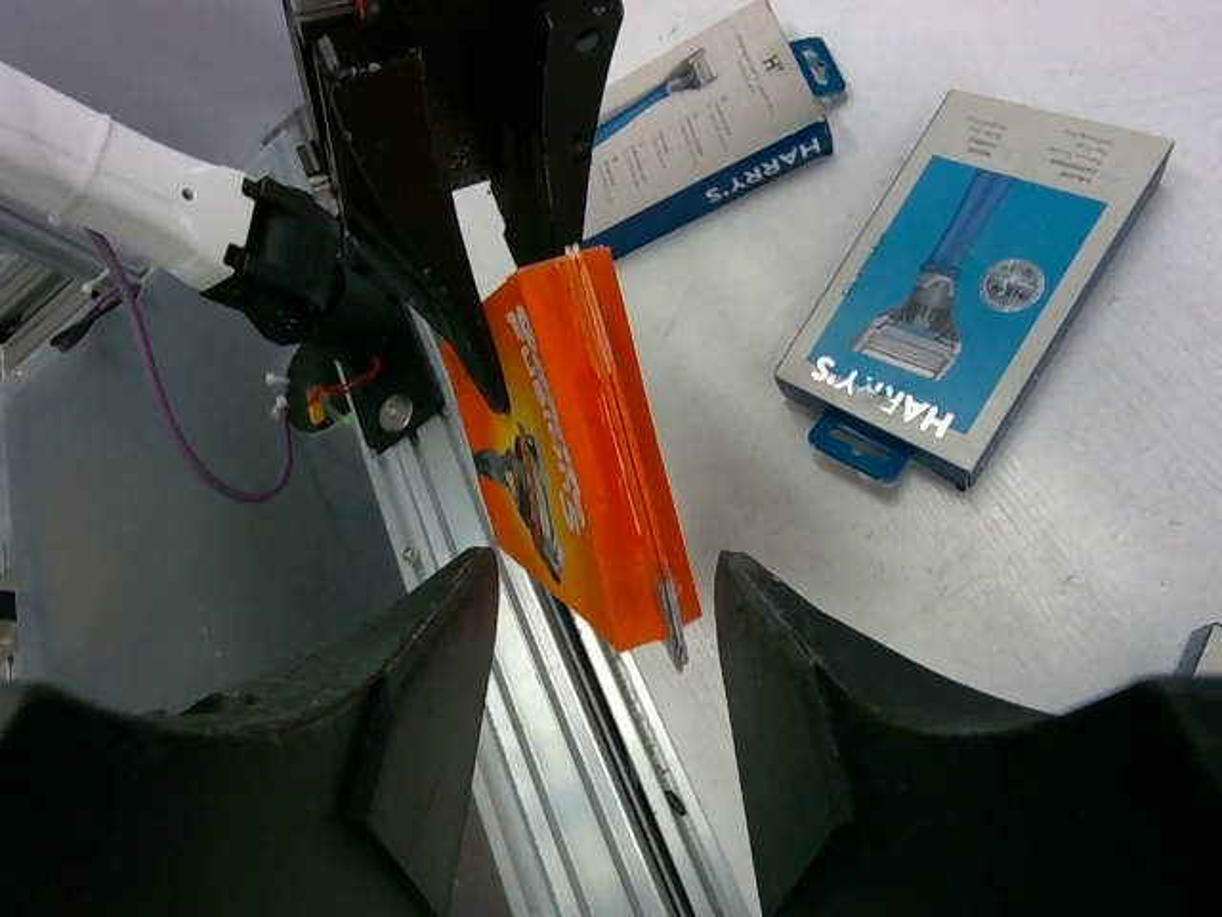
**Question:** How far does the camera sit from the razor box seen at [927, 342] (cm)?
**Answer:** Looks like 37.9 centimeters.

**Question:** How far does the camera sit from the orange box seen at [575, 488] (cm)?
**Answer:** Looks like 19.1 centimeters.

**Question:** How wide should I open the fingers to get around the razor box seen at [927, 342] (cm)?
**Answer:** It measures about 11.3 centimeters.

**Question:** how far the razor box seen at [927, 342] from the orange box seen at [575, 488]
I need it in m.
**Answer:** Somewhere around 0.262 meters.

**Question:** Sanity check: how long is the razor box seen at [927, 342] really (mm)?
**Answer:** Best guess, 208 millimeters.

